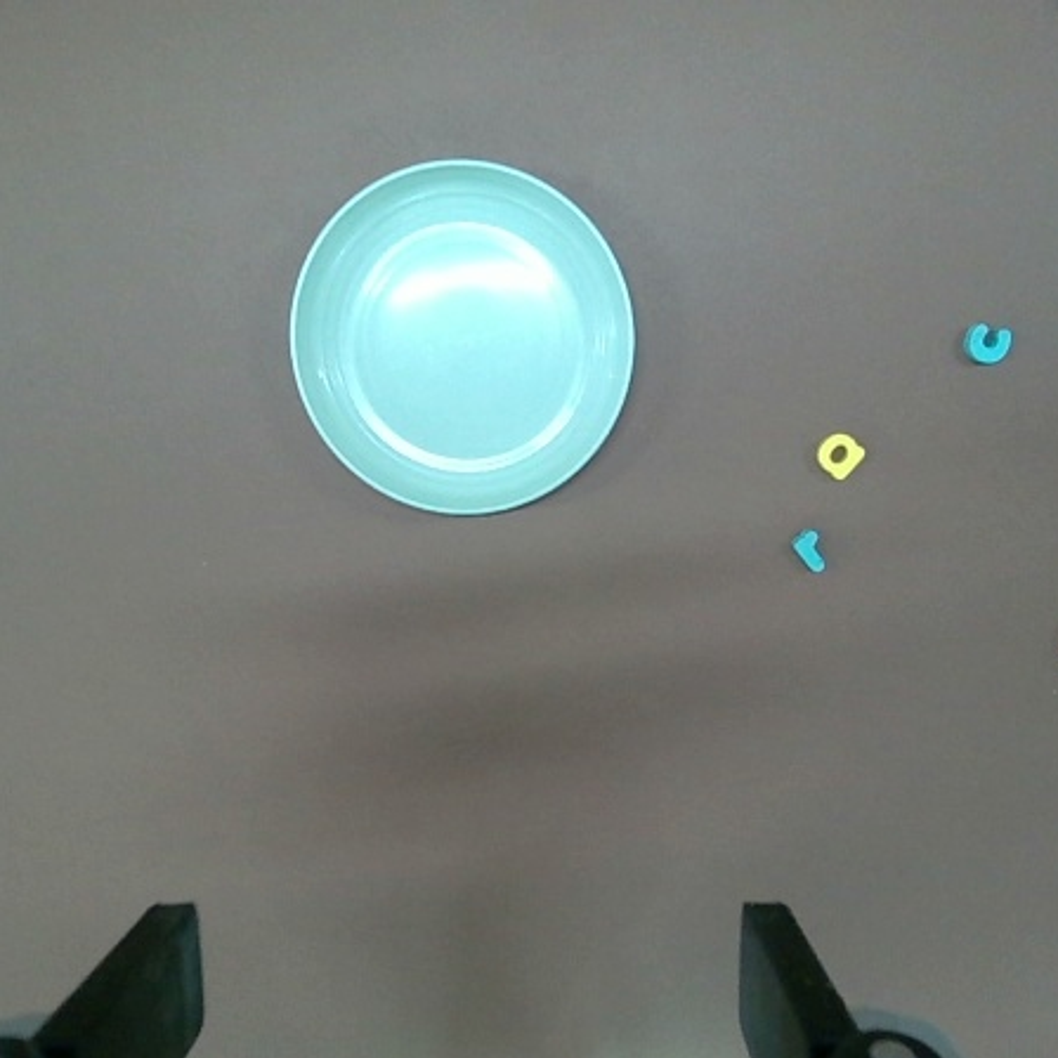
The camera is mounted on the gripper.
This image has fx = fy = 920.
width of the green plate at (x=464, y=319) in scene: 19.5 centimeters.
